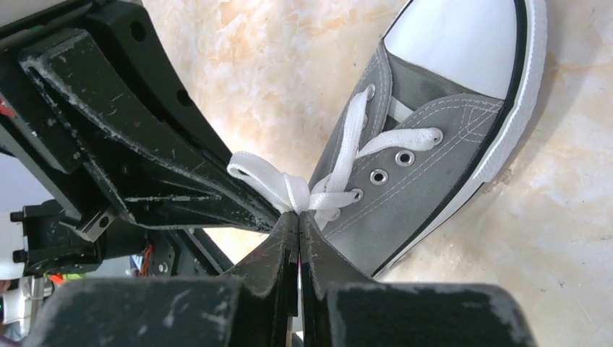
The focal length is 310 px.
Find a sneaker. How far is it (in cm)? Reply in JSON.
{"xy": [435, 117], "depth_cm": 14.7}
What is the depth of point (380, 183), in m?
0.166
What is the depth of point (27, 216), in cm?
35.2
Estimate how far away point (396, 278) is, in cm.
21.0
